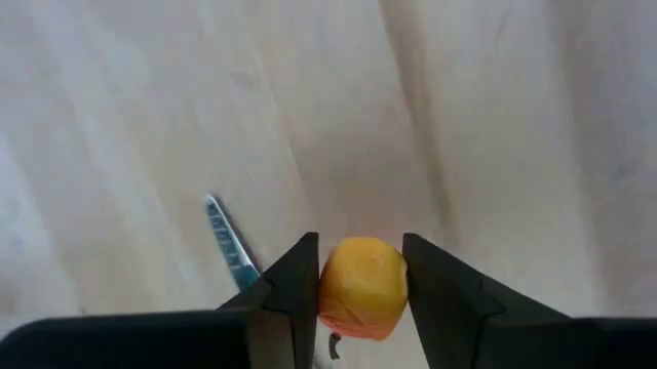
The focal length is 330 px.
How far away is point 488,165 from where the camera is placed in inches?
4.42

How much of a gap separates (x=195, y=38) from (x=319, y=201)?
0.254 ft

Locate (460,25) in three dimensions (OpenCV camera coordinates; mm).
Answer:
(41, -52, 104)

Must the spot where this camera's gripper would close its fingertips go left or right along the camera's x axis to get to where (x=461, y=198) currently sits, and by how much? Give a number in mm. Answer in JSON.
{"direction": "right", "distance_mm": 36}

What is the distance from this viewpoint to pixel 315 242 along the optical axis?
10.0cm

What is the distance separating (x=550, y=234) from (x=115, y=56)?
0.584ft

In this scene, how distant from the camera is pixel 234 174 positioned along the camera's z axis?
5.27 inches

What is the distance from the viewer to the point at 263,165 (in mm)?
130

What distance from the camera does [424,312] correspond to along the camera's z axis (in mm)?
87

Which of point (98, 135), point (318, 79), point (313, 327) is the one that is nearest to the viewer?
point (313, 327)

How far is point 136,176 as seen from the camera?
14.5 centimetres

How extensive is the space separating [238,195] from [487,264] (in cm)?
9.9

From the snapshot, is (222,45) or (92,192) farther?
(92,192)

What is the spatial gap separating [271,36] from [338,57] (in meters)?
0.03

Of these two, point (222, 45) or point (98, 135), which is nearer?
point (222, 45)

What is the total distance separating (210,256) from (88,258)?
0.225ft

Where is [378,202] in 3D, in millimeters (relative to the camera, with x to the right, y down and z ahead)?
(17, 5, 124)

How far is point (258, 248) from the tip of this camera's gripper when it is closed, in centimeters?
5.1

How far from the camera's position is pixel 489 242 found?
0.12m

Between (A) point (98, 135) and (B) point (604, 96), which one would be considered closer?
(B) point (604, 96)

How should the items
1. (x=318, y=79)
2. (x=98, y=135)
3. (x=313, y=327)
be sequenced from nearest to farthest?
(x=313, y=327) < (x=318, y=79) < (x=98, y=135)

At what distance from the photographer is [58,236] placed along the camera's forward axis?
163 millimetres

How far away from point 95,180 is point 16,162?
0.04m

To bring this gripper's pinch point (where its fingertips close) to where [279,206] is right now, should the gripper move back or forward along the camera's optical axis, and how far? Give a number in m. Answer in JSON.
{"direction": "forward", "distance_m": 0.023}

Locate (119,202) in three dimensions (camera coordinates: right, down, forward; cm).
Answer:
(-9.6, 0.7, 15.0)

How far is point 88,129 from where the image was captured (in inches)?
5.69

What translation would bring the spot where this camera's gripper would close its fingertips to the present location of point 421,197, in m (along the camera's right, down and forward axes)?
(0.022, -0.016, 0.010)
